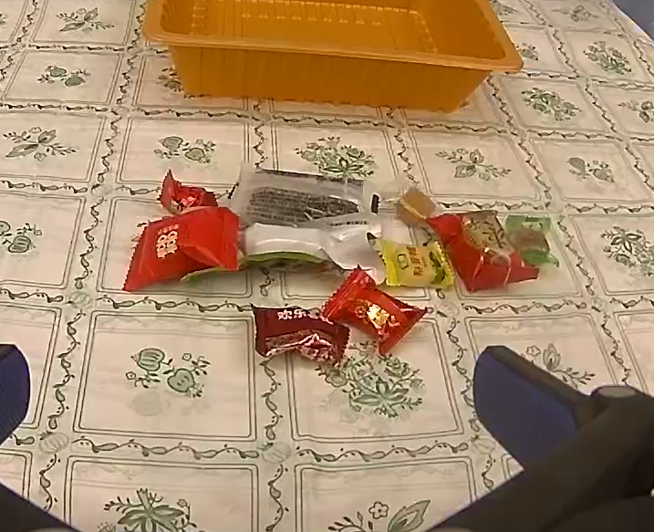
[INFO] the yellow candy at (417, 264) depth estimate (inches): 14.9
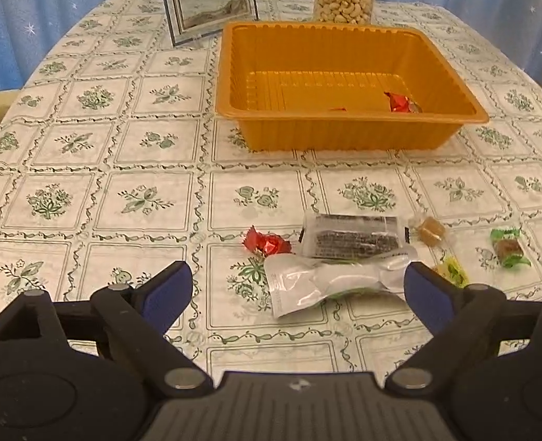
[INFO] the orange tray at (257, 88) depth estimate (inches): 17.9
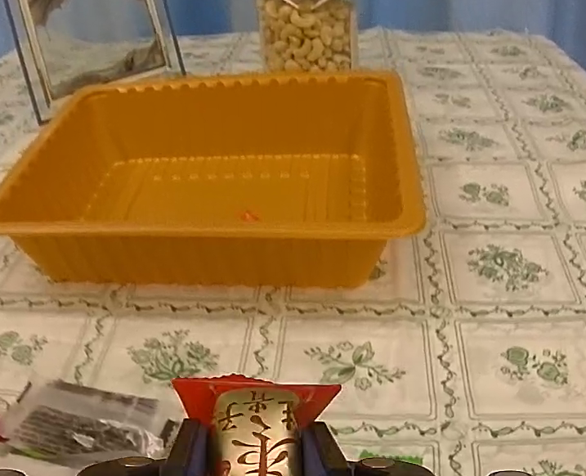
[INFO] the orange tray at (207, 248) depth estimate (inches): 13.5
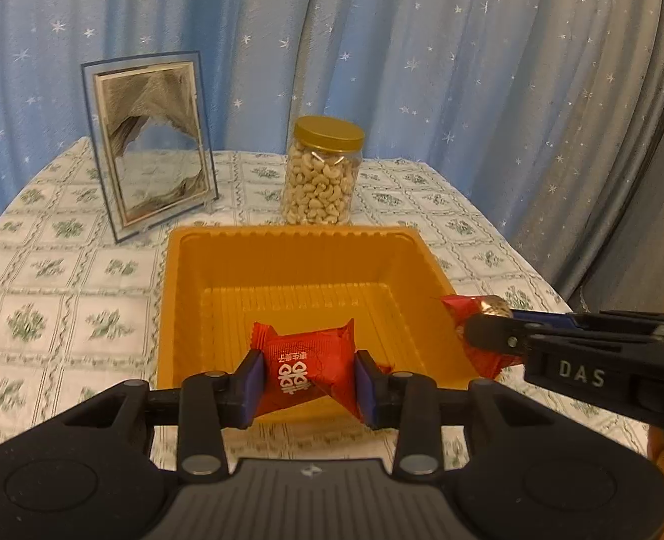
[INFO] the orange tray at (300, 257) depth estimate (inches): 15.4
